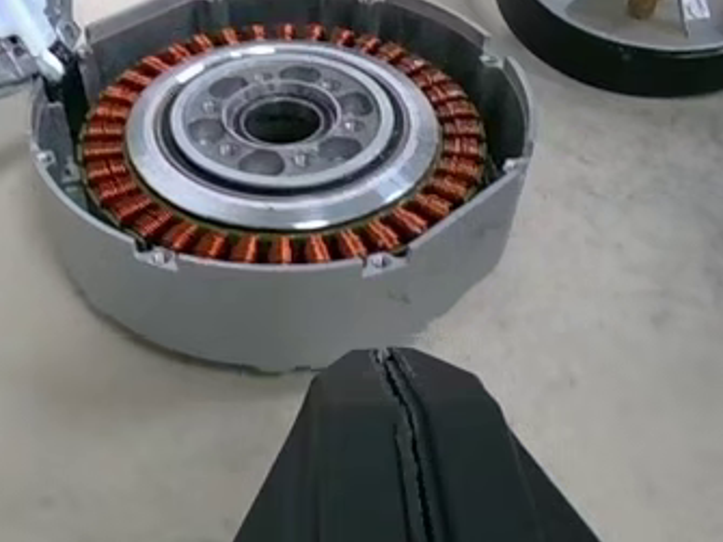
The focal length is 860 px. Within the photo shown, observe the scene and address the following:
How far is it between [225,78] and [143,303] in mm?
55

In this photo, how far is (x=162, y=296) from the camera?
0.447 ft

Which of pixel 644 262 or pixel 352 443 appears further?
pixel 644 262

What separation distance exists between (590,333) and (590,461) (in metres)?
0.028

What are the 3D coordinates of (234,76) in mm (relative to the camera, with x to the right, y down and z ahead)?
(-26, -39, 172)

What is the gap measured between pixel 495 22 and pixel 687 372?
121 millimetres

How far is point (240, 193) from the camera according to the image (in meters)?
0.150

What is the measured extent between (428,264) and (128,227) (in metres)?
0.052

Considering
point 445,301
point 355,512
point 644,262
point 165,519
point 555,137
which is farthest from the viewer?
point 555,137

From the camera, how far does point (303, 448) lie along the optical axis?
0.251 ft

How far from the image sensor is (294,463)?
0.077 meters

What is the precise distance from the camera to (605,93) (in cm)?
21.5

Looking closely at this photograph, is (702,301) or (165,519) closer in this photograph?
(165,519)

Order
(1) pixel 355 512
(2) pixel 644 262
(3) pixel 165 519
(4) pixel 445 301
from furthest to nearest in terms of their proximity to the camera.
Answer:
(2) pixel 644 262, (4) pixel 445 301, (3) pixel 165 519, (1) pixel 355 512

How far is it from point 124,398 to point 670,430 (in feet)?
0.307

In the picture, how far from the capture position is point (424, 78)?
0.178 m

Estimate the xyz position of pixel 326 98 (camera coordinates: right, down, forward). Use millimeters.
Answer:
(-7, -34, 169)

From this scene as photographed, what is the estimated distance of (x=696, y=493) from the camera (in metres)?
0.138

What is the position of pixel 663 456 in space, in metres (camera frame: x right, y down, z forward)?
(0.050, 0.031, 0.143)

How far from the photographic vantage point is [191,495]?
13.2cm

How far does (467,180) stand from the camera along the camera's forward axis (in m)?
0.158

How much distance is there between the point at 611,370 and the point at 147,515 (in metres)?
0.085
